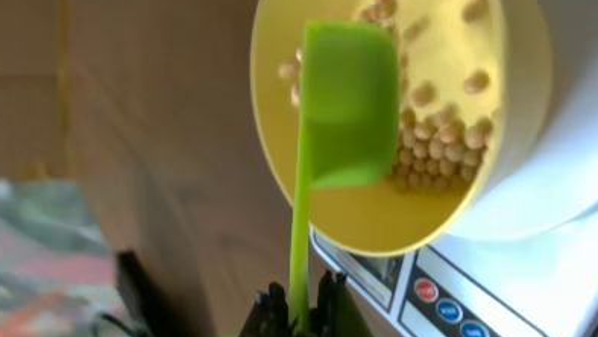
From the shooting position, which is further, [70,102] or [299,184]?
[70,102]

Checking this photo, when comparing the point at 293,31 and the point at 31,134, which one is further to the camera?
the point at 31,134

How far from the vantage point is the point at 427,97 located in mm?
181

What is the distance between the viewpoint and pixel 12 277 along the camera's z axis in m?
0.993

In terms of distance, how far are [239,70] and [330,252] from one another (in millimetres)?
165

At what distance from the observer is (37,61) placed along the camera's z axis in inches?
32.46

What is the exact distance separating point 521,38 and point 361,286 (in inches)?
7.10

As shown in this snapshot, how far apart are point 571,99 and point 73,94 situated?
0.823m

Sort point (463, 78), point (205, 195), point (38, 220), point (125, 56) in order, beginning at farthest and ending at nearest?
point (38, 220) > point (125, 56) > point (205, 195) > point (463, 78)

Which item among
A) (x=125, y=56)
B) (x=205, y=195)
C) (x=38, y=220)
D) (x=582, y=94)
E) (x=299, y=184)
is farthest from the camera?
(x=38, y=220)

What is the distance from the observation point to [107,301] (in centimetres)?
116.3

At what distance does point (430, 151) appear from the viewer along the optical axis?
18.5 centimetres

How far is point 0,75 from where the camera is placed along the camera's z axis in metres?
0.802

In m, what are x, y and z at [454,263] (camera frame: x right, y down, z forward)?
(0.067, 0.041, 0.216)

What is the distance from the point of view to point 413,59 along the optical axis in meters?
0.183

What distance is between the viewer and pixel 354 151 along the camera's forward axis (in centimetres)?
11.4

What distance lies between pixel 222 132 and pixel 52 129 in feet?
2.040

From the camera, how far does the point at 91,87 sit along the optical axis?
0.728 meters

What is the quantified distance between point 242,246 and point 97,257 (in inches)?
31.44

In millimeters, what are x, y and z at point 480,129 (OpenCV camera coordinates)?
(61, -13, 167)

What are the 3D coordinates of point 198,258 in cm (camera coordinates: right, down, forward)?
(-10.0, 8.9, 48.8)

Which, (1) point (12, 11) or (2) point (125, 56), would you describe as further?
(1) point (12, 11)

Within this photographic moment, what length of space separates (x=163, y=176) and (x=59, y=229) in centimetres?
59.4
